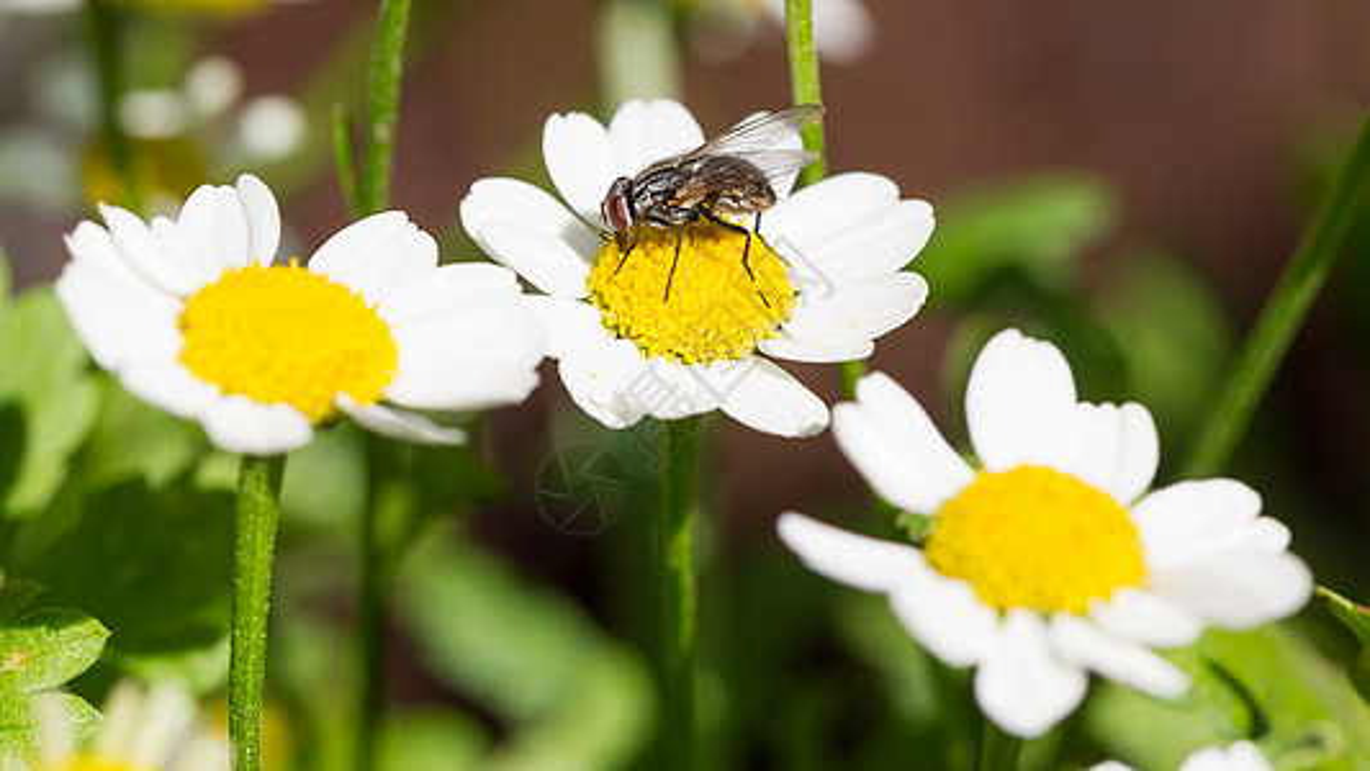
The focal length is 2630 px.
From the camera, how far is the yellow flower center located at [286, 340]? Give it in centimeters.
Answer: I'd say 9.2 cm.
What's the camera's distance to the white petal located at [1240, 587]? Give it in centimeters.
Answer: I'd estimate 8.8 cm.
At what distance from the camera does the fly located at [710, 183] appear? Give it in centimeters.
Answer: Roughly 10.5 cm.
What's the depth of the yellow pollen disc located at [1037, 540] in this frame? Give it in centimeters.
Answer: Estimated at 9.1 cm.
